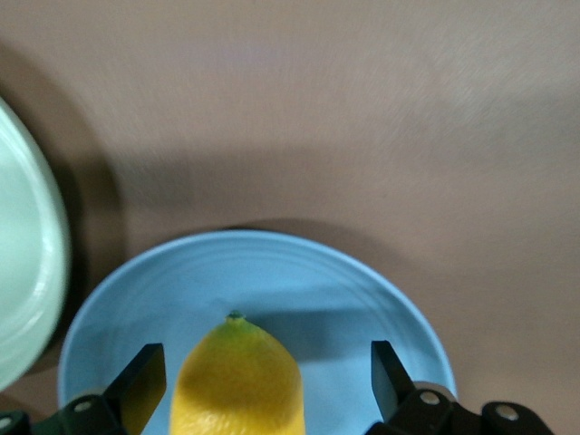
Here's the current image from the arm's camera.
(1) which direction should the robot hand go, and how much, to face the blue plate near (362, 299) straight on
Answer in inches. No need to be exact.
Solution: 2 to the right, 1 up
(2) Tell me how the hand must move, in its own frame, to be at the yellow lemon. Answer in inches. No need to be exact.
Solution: 0 to the left, 0 down, 1 back
